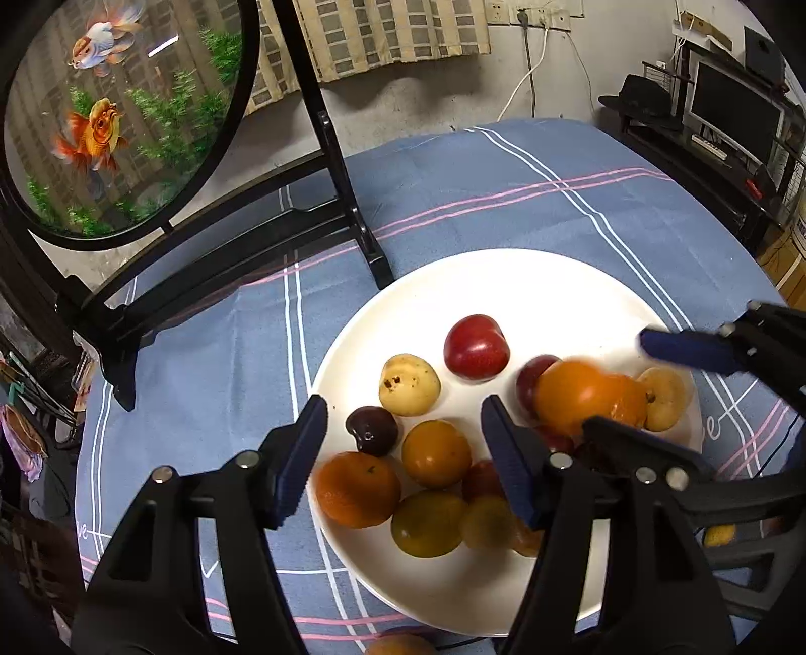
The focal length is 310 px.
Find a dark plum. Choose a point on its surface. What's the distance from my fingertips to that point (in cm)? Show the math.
Where the fingertips would meet: at (402, 400), depth ≈ 13.1 cm
Dark plum: at (372, 430), depth ≈ 16.9 cm
Ahead = object depth − fingertip depth = 16.9 − 13.1 = 3.8 cm
Right of the fingertips ≈ -1.7 cm
Down from the fingertips ≈ 2.9 cm
Straight-line distance = √(ahead² + right² + down²) = √(3.8² + (-1.7)² + 2.9²) = 5.1 cm
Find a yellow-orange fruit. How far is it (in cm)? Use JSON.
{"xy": [436, 454], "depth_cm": 14.4}
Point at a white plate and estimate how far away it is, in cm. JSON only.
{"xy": [504, 282], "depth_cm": 22.4}
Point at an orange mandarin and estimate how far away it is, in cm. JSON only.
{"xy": [358, 489], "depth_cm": 13.4}
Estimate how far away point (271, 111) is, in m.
0.661
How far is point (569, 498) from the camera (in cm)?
5.8
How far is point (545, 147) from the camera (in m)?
0.341
